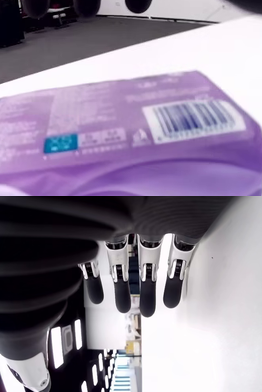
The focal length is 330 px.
The pack at (106, 172) lies at roughly 5 inches from the camera.
Measured from the camera, the farther of the spot at (77, 164) and the spot at (183, 118) is the spot at (183, 118).
The spot at (215, 146) and the spot at (25, 129) differ in depth, and the closer of them is the spot at (215, 146).
Comparing how far the spot at (60, 149) and the spot at (168, 114) are from the camera, the nearer is the spot at (60, 149).
The spot at (165, 80) lies at roughly 7 inches from the camera.
The pack at (106, 172) and the spot at (25, 129) are 2 inches apart.
